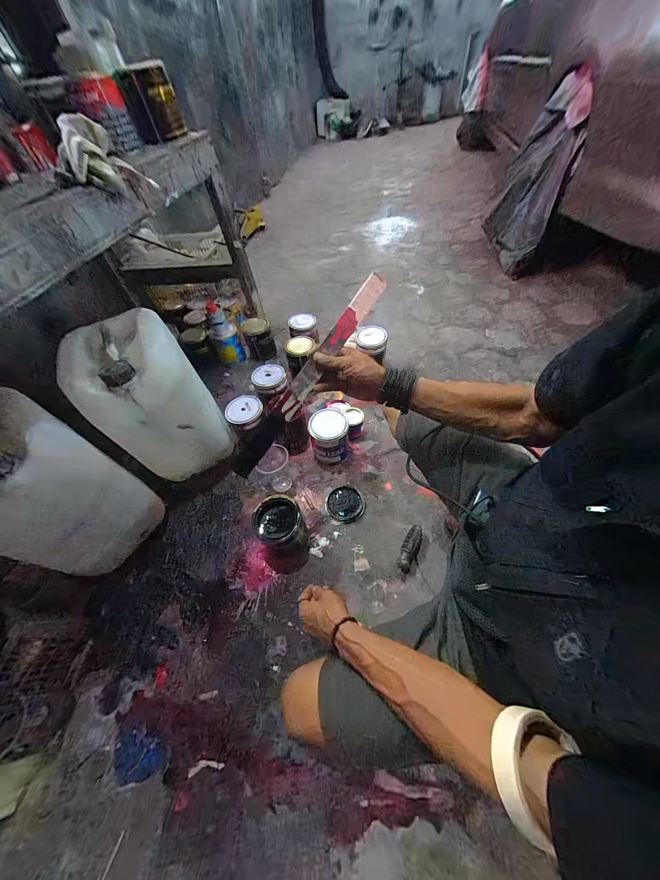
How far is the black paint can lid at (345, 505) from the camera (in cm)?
75.6
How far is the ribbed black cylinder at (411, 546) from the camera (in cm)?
67.3
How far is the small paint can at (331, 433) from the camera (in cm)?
79.1
